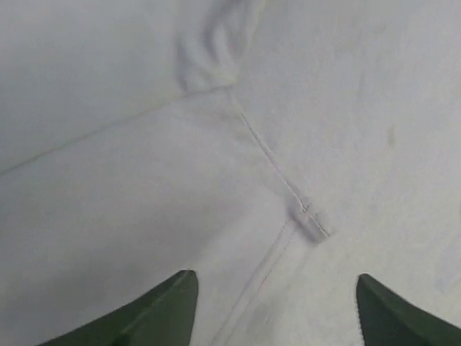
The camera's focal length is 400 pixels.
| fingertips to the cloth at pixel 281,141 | 7.9 cm. |
